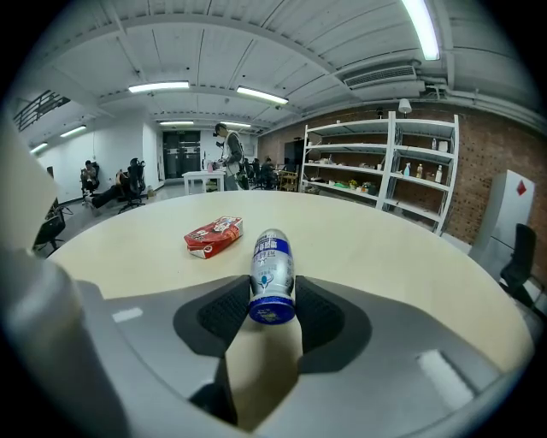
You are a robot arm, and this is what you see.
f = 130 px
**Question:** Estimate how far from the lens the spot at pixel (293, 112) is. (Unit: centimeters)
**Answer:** 340.6 centimeters.

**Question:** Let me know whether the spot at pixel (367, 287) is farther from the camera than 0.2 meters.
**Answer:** No.

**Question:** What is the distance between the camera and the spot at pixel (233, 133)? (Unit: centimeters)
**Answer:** 178.7 centimeters.

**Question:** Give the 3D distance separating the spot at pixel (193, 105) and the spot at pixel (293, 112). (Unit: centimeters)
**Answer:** 321.8 centimeters.

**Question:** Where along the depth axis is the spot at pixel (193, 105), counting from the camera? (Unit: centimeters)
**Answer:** 301.0 centimeters.

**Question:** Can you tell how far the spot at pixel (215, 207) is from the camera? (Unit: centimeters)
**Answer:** 35.1 centimeters.

